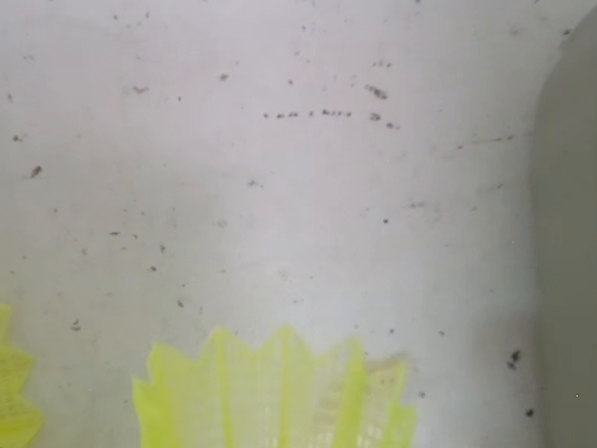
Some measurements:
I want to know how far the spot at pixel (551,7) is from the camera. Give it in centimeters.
It's roughly 15.5 centimeters from the lens.
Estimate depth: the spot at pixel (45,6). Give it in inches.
Approximately 5.4 inches.
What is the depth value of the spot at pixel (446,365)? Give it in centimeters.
About 14.6 centimeters from the camera.
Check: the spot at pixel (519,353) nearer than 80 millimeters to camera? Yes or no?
No
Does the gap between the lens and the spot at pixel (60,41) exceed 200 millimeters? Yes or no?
No
